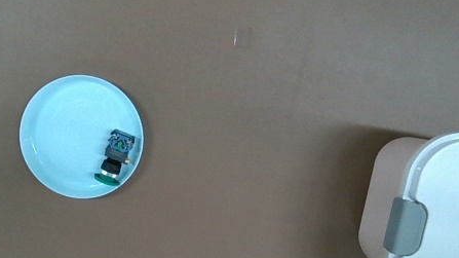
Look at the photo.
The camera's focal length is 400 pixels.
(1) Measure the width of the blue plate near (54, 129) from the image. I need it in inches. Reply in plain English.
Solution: In reality, the blue plate near (54, 129) is 7.4in wide.
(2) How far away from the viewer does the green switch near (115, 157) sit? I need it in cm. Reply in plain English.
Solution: From where the picture was taken, the green switch near (115, 157) is about 58.0cm away.
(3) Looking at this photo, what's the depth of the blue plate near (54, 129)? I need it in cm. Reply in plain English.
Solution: The blue plate near (54, 129) lies at roughly 60.3cm from the camera.
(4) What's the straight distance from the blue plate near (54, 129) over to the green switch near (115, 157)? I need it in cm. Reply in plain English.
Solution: In the real scene, the blue plate near (54, 129) and the green switch near (115, 157) are separated by 10.7cm, point to point.
